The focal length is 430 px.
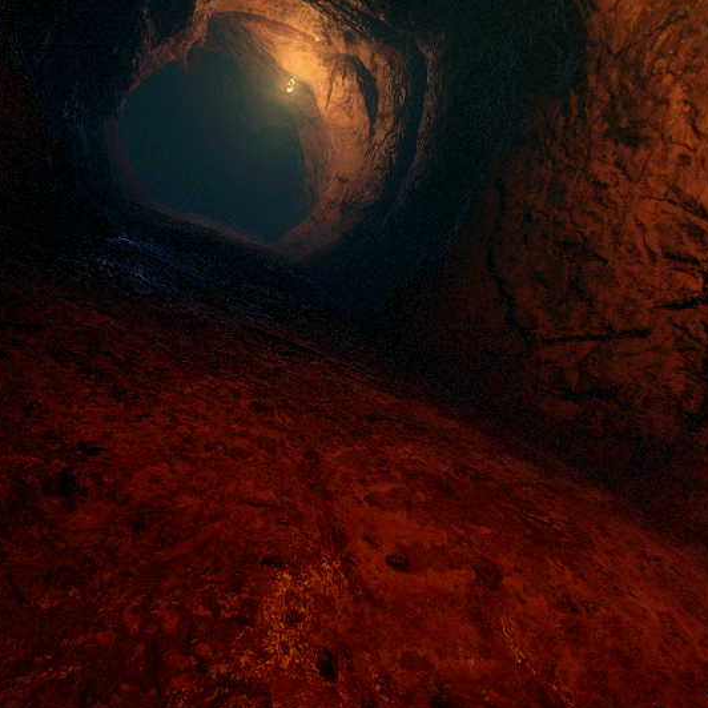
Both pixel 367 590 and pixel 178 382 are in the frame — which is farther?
pixel 178 382

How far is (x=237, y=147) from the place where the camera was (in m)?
15.0

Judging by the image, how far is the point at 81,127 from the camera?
605 cm

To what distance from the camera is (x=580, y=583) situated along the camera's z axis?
171 centimetres

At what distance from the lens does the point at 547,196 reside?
4976mm

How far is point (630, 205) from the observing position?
164 inches

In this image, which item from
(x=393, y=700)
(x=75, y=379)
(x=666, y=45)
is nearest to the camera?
(x=393, y=700)

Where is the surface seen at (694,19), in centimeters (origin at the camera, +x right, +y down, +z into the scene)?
(274, -270, 374)

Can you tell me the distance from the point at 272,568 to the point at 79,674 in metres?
0.54

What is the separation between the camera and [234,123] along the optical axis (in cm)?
1461

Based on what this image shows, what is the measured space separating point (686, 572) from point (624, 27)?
14.7 feet

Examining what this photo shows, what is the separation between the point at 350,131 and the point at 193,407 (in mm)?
11408

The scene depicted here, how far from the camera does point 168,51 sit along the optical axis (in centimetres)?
944

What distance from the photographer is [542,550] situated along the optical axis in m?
1.85

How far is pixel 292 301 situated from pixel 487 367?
8.06 ft

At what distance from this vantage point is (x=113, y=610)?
36.3 inches

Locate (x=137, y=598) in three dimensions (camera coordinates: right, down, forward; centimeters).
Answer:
(-53, 59, 98)

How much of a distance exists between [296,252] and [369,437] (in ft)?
32.5

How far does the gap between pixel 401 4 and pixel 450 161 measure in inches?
96.9

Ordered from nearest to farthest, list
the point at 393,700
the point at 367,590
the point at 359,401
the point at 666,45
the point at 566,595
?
the point at 393,700
the point at 367,590
the point at 566,595
the point at 359,401
the point at 666,45

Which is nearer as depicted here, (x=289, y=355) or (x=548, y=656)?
(x=548, y=656)

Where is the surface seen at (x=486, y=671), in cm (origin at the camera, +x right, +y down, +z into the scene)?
(38, 93, 123)

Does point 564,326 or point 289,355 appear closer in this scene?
point 289,355
